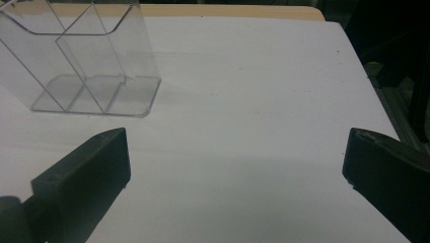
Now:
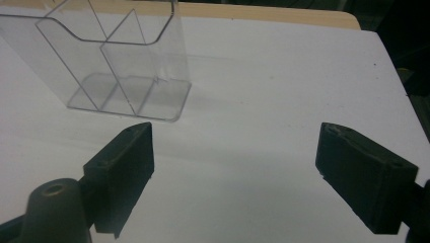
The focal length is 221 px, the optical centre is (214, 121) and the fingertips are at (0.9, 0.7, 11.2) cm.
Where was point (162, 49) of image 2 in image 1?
[123, 41]
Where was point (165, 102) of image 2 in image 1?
[134, 99]
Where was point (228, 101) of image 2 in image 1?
[198, 94]
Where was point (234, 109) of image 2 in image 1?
[205, 101]
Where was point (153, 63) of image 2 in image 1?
[119, 61]
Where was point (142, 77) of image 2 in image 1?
[108, 76]
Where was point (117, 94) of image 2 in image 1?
[83, 95]
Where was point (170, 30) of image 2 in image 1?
[130, 21]
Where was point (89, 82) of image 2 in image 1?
[54, 84]
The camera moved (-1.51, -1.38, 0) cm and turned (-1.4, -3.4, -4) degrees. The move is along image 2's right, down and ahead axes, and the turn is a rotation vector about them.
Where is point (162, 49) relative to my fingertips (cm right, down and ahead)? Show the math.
Same point in image 1: (123, 41)
Lens distortion: small
With the camera's turn undone = (123, 41) rotated by (1.4, 3.4, 4) degrees = (143, 31)
Disparity in x = 143 - 162 = -19 px
Pixels from centre = 143 - 214 = -71 px
Depth = (focal length * move right - pixels from centre * move ahead) / disparity = (221 * (-1.51) - (-71) * 0) / (-19) = (-333.71 - 0) / (-19) = -333.71 / (-19) = 17.6 cm
Right of the camera = (x - centre x) * depth / focal length = (162 - 214) * 17.6 / 221 = -4.1 cm
Down from the camera = (y - centre y) * depth / focal length = (49 - 121) * 17.6 / 221 = -5.7 cm
Offset = (right, down, depth) - fingertips = (-4.1, -5.7, 17.6) - (0.9, 0.7, 11.2) = (-5.0, -6.4, 6.4) cm
Between the fingers? no
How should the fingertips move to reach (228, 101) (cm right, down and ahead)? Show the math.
Same point in image 1: (198, 94)
Lens distortion: small
With the camera's turn undone = (198, 94) rotated by (1.4, 3.4, 4) degrees = (213, 88)
Disparity in x = 213 - 228 = -15 px
Pixels from centre = 213 - 214 = -1 px
Depth = (focal length * move right - pixels from centre * move ahead) / disparity = (221 * (-1.51) - (-1) * 0) / (-15) = (-333.71 - 0) / (-15) = -333.71 / (-15) = 22.2 cm
Right of the camera = (x - centre x) * depth / focal length = (228 - 214) * 22.2 / 221 = 1.4 cm
Down from the camera = (y - centre y) * depth / focal length = (101 - 121) * 22.2 / 221 = -2.0 cm
Offset = (right, down, depth) - fingertips = (1.4, -2.0, 22.2) - (0.9, 0.7, 11.2) = (0.5, -2.7, 11.0) cm
Between the fingers? no
